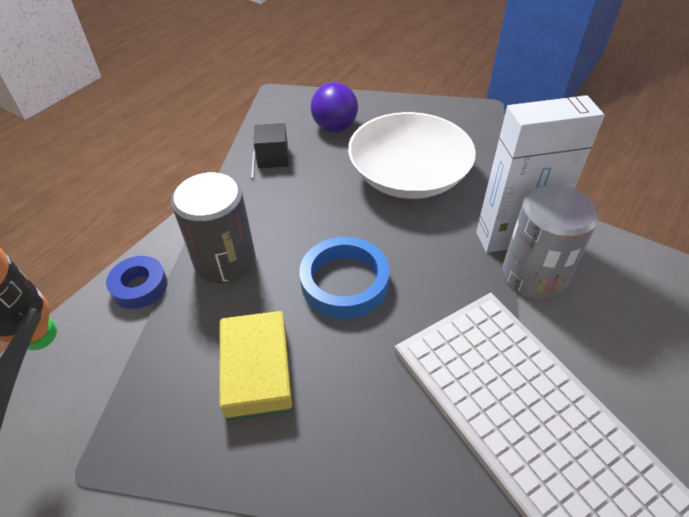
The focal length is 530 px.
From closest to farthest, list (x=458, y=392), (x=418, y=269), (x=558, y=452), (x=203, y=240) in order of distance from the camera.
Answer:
(x=558, y=452) < (x=458, y=392) < (x=203, y=240) < (x=418, y=269)

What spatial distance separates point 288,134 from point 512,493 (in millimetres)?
573

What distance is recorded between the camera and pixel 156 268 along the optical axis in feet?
2.00

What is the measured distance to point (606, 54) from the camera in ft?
7.36

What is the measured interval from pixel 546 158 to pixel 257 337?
0.34m

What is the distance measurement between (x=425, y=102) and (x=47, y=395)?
0.66 metres

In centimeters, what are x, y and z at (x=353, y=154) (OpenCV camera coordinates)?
(1.2, -13.9, 70.9)

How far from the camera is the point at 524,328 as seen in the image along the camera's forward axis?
0.55m

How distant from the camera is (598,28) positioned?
182.6cm

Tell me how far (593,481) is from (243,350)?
13.18 inches

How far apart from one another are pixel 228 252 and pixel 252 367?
0.449 feet

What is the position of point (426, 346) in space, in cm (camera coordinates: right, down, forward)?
(8.3, 8.9, 53.7)

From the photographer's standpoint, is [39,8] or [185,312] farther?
[39,8]

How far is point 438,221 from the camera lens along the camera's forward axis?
2.223ft

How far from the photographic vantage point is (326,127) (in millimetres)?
777

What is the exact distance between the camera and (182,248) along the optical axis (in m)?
0.66

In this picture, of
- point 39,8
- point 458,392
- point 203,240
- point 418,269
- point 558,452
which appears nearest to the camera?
point 558,452

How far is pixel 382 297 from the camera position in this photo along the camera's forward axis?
0.59 m

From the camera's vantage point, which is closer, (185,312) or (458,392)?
(458,392)

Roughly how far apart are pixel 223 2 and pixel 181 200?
246.3cm

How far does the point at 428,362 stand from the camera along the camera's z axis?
0.53 metres

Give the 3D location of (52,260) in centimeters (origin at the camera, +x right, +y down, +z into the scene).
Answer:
(-84.2, 0.6, 153.1)

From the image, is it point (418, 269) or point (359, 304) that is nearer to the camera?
point (359, 304)
